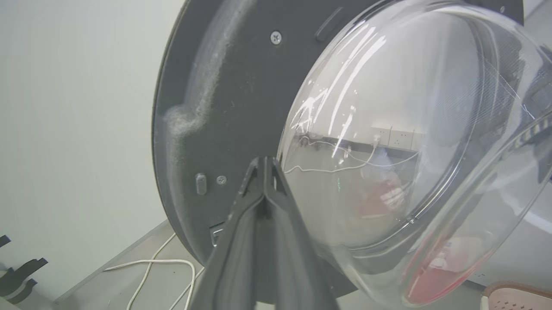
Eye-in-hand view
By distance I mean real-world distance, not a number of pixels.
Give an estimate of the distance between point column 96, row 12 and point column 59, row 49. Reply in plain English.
About 125 mm apart.
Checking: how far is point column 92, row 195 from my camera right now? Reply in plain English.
Its depth is about 634 mm.
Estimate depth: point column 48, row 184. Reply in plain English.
I'd say 549 mm.
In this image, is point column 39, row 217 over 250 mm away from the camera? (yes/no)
Yes
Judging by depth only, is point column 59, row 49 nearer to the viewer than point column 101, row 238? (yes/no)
Yes
